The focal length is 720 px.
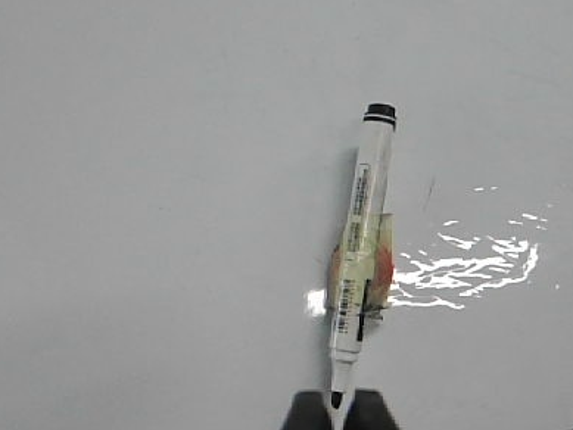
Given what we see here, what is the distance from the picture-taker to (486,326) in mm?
341

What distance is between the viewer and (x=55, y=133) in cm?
34.2

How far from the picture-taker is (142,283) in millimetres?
336

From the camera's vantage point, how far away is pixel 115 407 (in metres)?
0.328

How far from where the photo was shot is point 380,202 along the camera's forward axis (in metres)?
0.324

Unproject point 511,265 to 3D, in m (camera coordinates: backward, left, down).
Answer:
(-0.345, -0.109, 0.025)

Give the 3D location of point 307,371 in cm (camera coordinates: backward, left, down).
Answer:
(-33.4, -1.0, 7.3)

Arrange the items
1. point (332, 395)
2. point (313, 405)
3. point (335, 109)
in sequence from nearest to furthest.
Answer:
point (313, 405) < point (332, 395) < point (335, 109)

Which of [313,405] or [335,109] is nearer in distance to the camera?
[313,405]

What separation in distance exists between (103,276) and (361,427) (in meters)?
0.254

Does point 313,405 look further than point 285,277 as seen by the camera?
No

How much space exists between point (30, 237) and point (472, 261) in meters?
0.204

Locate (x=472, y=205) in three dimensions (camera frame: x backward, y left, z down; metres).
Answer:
(-0.348, -0.090, -0.005)

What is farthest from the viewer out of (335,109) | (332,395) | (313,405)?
(335,109)

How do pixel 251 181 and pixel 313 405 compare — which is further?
pixel 251 181

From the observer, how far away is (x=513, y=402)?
0.337 meters

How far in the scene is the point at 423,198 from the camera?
347mm

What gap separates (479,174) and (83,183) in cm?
18.7

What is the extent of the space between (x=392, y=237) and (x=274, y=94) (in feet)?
0.290

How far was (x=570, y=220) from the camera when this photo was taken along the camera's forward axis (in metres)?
0.349

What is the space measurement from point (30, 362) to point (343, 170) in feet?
0.543

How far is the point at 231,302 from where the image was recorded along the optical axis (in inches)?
13.24

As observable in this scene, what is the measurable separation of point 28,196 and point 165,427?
12.1 cm
